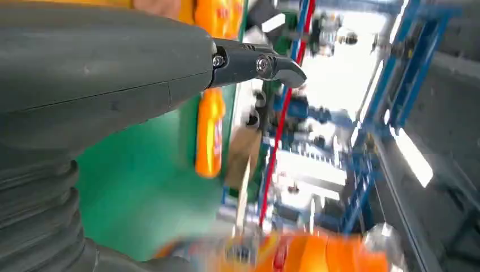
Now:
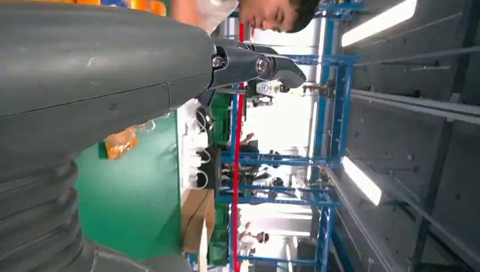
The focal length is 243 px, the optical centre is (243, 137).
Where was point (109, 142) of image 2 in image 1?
hidden
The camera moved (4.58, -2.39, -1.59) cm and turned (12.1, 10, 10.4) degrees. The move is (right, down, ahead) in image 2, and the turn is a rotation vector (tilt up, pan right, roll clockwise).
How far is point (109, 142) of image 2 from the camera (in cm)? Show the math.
Same point in image 1: hidden, so can't triangulate
Depth by eye ≈ 50.1 cm
